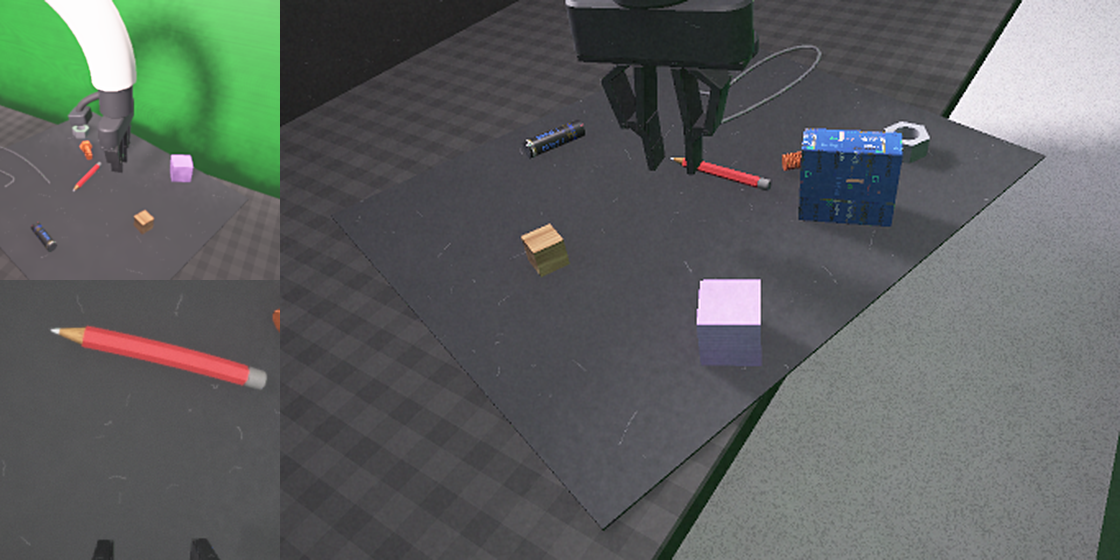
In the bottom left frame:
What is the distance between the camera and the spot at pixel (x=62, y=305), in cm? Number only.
15.4
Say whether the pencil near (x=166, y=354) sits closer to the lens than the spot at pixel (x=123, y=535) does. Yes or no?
yes
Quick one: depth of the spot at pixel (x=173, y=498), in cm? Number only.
17.6
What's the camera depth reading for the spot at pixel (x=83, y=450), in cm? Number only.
16.8
